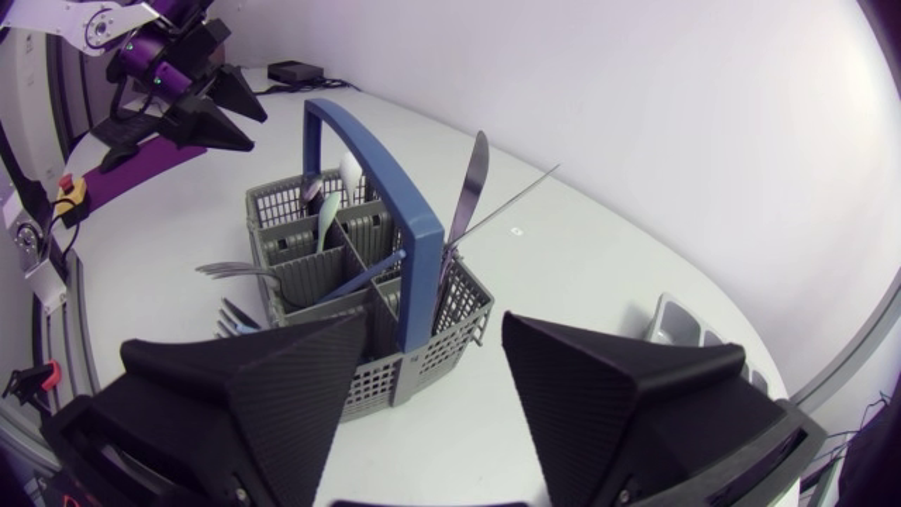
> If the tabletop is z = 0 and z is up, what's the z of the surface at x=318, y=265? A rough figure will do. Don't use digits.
Seventy-three millimetres.
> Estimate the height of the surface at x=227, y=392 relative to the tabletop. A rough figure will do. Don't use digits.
Two hundred forty-seven millimetres.
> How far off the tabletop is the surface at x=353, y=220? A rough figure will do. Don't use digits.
Ninety-four millimetres.
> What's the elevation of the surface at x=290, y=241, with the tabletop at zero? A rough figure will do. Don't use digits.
Seventy-five millimetres.
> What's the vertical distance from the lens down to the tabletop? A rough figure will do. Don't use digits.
Two hundred ninety-eight millimetres.
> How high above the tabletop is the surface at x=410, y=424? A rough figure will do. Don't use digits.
Zero millimetres.
